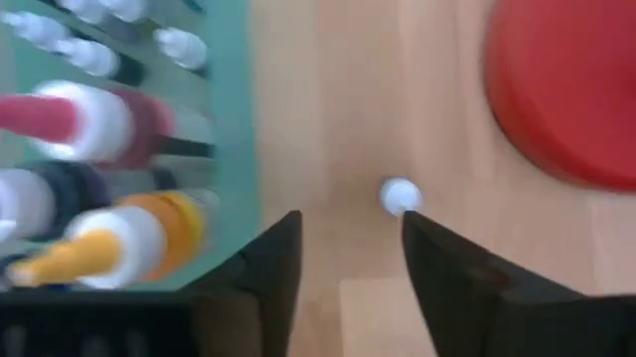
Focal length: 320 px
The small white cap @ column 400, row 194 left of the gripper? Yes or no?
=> no
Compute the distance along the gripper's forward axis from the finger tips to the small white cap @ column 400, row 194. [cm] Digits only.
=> 4.6
